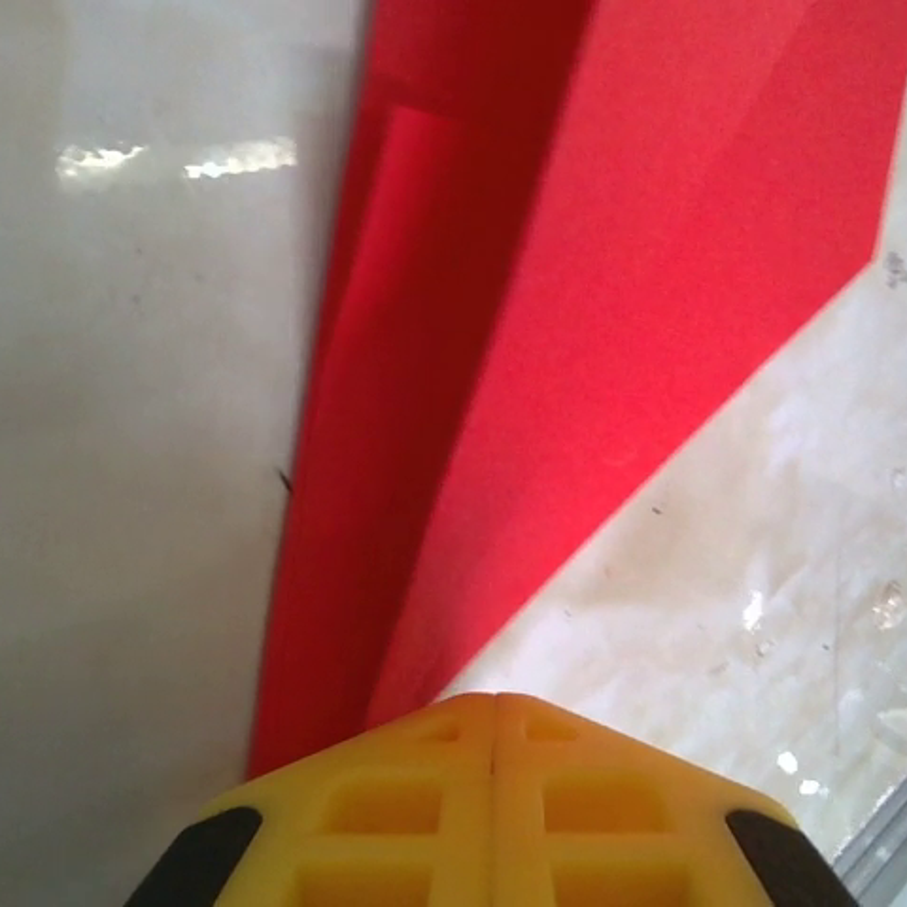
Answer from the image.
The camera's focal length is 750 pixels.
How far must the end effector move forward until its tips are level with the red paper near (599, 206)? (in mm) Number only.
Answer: 22
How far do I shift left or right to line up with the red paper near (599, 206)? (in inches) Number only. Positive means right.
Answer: +0.5
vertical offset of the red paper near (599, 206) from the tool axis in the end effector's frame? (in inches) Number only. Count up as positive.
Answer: +2.4
